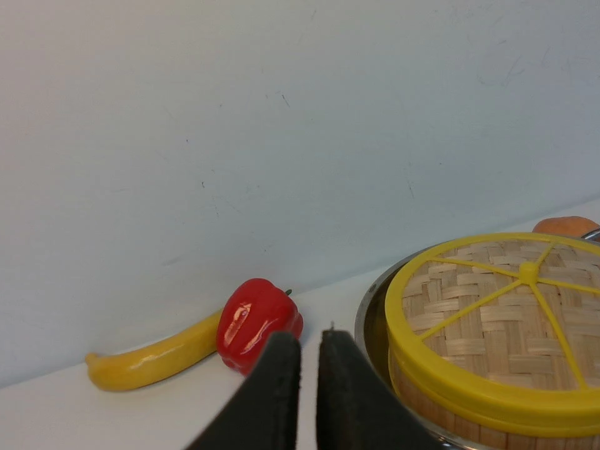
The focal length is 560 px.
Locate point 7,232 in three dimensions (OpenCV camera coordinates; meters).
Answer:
(-0.267, 0.007, 0.518)

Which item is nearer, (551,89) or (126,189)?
(126,189)

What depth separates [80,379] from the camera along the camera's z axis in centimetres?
57.0

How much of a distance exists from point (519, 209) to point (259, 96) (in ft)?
1.21

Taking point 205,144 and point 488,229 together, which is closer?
point 205,144

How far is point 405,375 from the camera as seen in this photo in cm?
41.2

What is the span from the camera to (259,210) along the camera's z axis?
1.930ft

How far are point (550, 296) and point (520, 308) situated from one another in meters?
0.03

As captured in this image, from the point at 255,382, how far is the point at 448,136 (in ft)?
1.89

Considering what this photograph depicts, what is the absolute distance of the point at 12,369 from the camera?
0.58m

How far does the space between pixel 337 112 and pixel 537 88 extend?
0.24 meters

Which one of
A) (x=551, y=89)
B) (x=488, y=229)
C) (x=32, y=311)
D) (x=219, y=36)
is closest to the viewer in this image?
(x=219, y=36)

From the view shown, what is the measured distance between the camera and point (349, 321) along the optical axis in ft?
1.91

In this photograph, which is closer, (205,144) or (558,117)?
(205,144)

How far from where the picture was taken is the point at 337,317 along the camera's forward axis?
592 mm

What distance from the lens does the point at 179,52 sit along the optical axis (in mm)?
499

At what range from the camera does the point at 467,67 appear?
23.52 inches

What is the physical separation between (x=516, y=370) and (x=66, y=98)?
41.4 cm

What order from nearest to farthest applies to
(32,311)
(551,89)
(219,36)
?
1. (219,36)
2. (32,311)
3. (551,89)

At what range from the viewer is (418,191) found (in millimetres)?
643

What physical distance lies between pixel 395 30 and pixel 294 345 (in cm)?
50.7

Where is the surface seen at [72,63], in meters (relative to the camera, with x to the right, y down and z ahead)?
(-0.190, -0.135, 0.475)

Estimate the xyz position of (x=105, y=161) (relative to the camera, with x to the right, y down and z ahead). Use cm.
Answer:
(-17.8, -5.8, 51.8)
